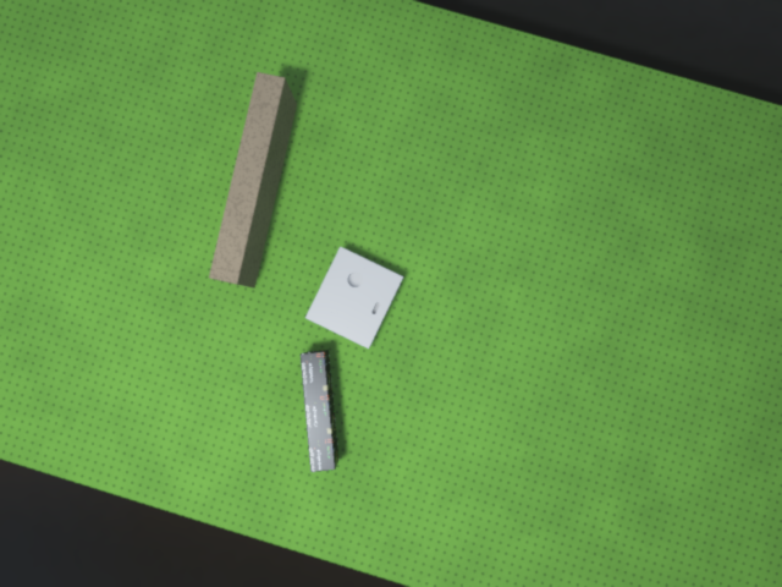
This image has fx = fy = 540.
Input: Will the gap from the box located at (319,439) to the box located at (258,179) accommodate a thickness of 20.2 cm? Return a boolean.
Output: false
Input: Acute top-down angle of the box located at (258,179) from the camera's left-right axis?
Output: 78 deg
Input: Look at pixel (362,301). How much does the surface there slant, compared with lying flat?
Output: 0 deg
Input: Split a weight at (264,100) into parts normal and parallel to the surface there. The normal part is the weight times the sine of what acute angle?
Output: 90 deg
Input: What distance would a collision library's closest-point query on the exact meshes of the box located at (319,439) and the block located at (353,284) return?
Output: 2.5 cm
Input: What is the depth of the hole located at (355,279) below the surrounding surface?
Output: 0.8 cm
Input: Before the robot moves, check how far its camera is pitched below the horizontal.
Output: 87 deg
